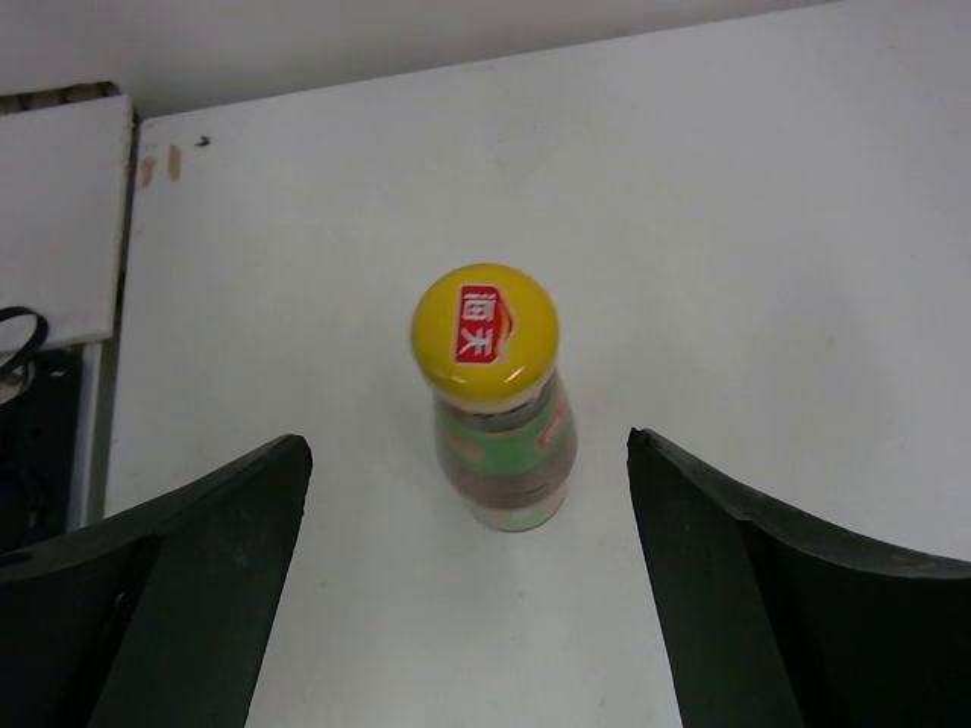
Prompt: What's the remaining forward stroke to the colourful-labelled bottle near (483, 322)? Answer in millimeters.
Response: 8 millimeters

